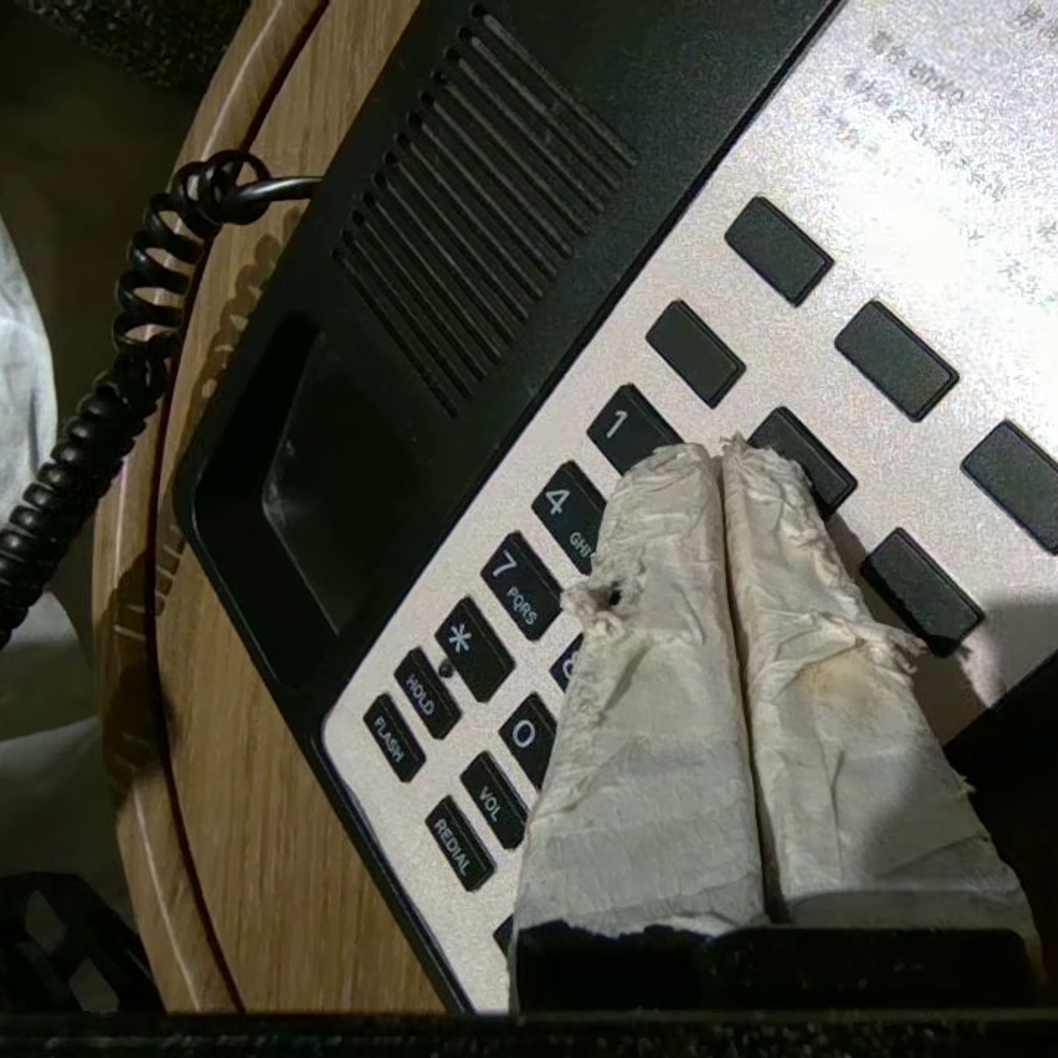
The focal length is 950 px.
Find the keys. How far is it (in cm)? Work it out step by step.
Position in the image: (513, 588)
Endpoints: (497, 549), (551, 622)
Span in pixels = √((551 - 497)² + (622 - 549)²) = 91 px
Actual span ≈ 1.5 cm
Depth = focal length · actual span / span in pixels = 950 · 1.5 / 91 = 15.7 cm
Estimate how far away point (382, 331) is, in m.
0.173
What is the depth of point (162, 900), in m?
0.256
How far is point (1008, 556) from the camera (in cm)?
11.1
